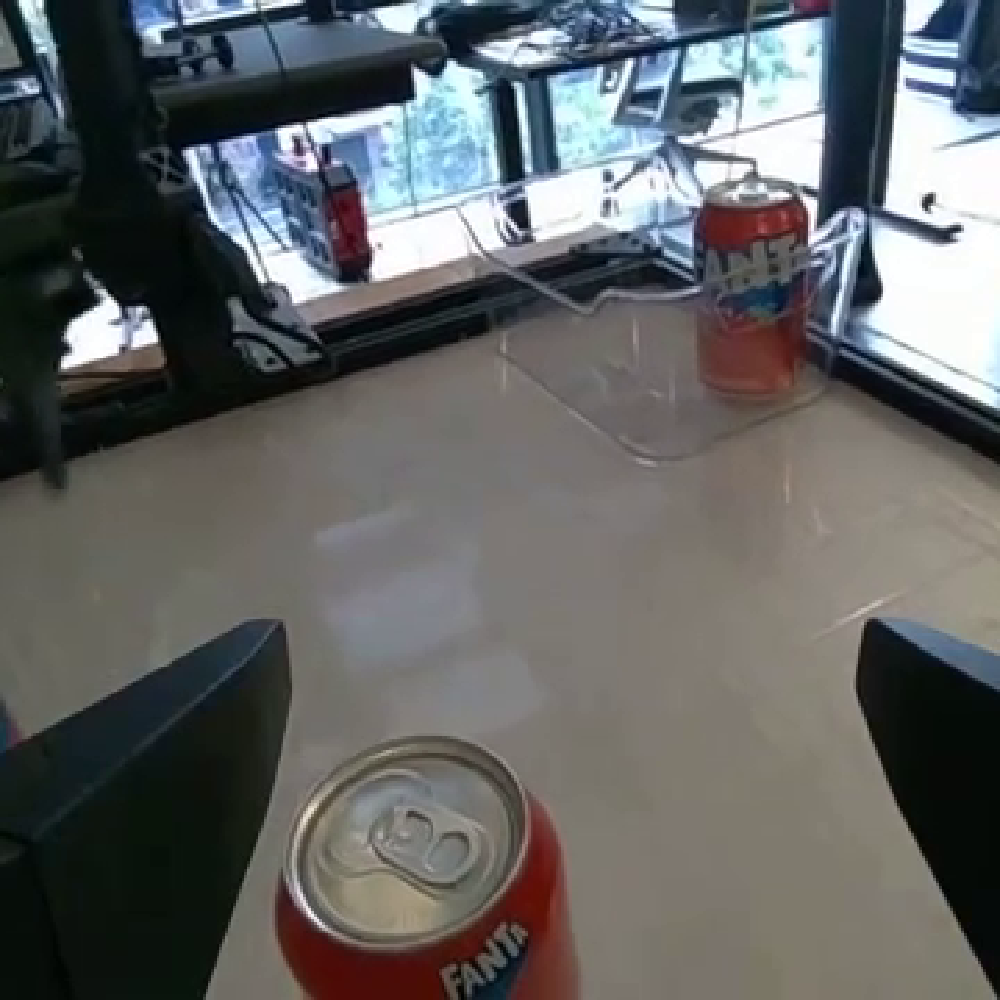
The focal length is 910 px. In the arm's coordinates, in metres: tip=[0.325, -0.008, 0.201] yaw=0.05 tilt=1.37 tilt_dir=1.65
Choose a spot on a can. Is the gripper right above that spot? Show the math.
Can: at (423, 868)
Where the gripper would land: below the image
Gap right in the image ~ -0.041 m
Gap up in the image ~ 0.038 m
Image right, in the arm's axes = (cos(yaw), sin(yaw)) = (cos(0.05), sin(0.05)) = (0.999, 0.050)
Image up, in the arm's axes = (-sin(yaw), cos(yaw)) = (-0.050, 0.999)
Move = gap right * image right + gap up * image up = -0.041 * (0.999, 0.050) + 0.038 * (-0.050, 0.999) = (-0.043, 0.036) m
Goal = tip + move = (0.325, -0.008) + (-0.043, 0.036) = (0.282, 0.028) m
Length of the move = sqrt((-0.043)**2 + 0.036**2) = 0.056 m
Lined up (within 0.02 m)? 0.056 >= 0.02, so no
